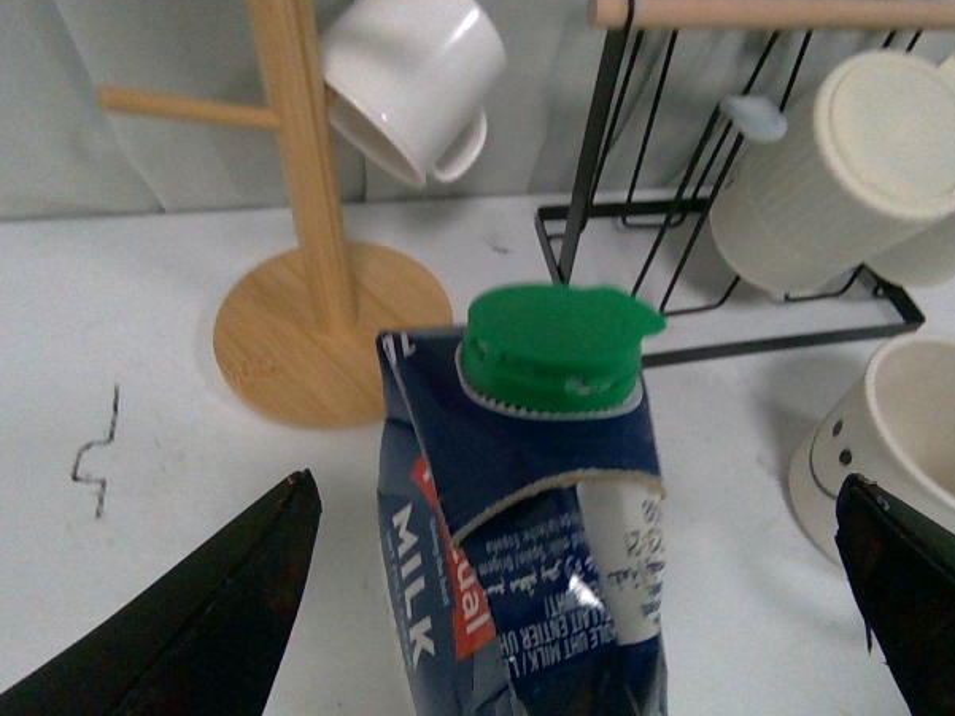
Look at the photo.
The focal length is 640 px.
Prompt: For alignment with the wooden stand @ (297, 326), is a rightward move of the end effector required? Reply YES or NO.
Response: NO

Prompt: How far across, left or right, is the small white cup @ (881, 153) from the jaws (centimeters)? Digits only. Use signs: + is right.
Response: +13.6

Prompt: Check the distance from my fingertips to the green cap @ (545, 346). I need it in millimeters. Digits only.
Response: 21

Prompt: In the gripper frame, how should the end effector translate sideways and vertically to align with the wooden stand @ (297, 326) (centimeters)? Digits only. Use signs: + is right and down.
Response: [-12.0, +9.0]

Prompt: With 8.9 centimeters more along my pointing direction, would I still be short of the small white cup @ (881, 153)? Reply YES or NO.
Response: YES

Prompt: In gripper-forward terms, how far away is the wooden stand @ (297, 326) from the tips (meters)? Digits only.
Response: 0.219

